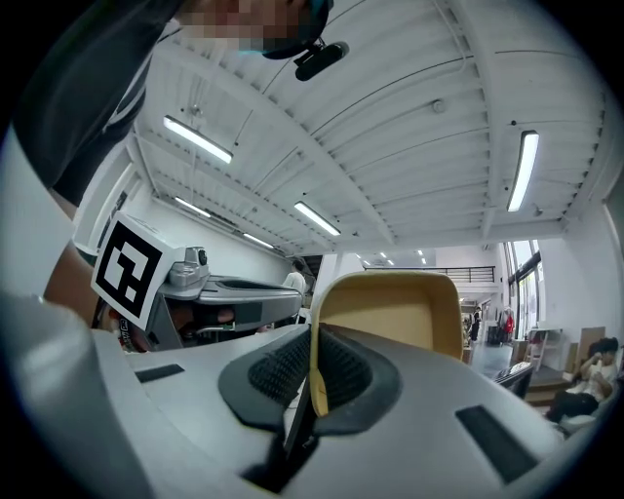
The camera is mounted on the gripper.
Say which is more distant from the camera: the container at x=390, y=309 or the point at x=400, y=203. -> The point at x=400, y=203 sits farther back.
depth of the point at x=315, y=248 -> It's roughly 4.95 m from the lens.
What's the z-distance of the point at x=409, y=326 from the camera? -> Depth: 0.13 m.
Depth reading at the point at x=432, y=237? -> It's roughly 3.10 m from the lens.
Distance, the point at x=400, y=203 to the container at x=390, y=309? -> 3.09 m
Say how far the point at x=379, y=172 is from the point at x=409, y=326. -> It's about 2.55 m.
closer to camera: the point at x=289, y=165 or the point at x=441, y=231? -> The point at x=289, y=165, by the look of it.
